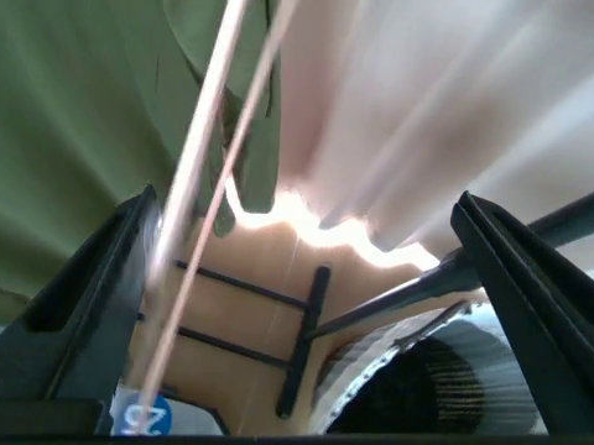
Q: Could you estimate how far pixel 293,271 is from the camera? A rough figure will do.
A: The camera is 103 cm from pixel 293,271.
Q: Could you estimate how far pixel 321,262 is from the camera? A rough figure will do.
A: The camera is 104 cm from pixel 321,262.
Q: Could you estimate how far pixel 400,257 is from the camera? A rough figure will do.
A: The camera is 107 cm from pixel 400,257.
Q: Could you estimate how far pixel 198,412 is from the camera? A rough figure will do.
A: The camera is 88 cm from pixel 198,412.
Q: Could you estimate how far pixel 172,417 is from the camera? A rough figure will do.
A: The camera is 83 cm from pixel 172,417.
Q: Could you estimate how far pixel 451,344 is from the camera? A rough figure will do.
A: The camera is 87 cm from pixel 451,344.
